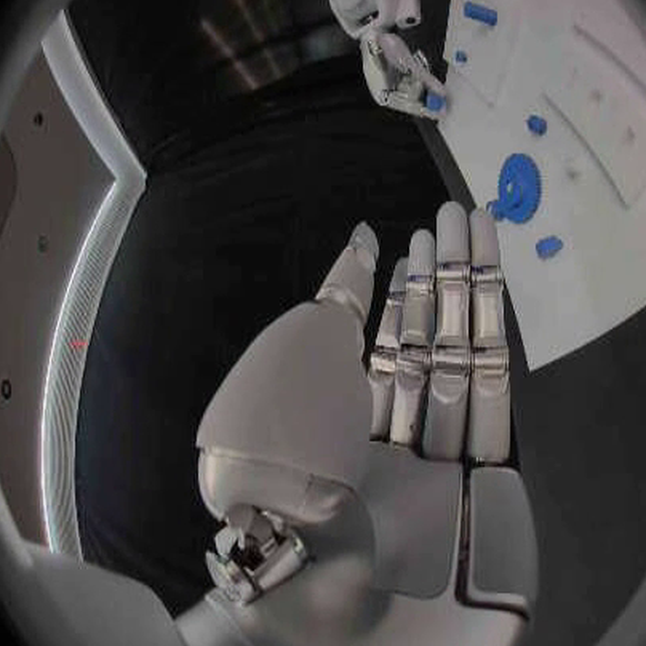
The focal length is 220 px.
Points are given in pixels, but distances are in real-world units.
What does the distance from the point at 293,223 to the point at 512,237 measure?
2.483 ft

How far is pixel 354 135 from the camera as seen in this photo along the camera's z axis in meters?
0.994

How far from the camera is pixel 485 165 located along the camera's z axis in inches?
8.03

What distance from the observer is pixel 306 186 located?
2.937 feet

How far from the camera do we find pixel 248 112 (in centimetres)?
126.5

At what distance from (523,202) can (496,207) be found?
4.5cm

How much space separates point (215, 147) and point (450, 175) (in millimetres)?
1587

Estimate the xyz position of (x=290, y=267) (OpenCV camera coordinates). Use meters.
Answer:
(-0.113, -0.151, 0.733)

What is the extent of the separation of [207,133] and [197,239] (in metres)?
1.007

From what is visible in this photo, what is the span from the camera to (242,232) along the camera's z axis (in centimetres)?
85.5

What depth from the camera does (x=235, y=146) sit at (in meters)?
1.200

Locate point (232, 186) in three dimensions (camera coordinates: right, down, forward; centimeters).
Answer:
(-49.1, -57.0, 101.4)

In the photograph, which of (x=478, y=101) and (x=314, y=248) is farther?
(x=314, y=248)

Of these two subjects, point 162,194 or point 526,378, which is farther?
point 162,194

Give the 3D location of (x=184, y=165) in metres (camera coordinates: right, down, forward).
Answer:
(-1.033, -0.893, 1.248)

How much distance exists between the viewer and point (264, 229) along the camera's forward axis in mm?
835

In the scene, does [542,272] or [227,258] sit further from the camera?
[227,258]

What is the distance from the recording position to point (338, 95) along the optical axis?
3.870 ft

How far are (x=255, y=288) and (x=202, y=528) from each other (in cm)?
63.1

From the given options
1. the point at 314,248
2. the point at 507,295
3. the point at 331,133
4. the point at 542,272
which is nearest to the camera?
the point at 542,272

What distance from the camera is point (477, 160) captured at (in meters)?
0.218

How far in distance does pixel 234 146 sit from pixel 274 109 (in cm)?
35.9

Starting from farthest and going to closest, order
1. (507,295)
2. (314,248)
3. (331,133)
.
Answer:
(331,133)
(314,248)
(507,295)
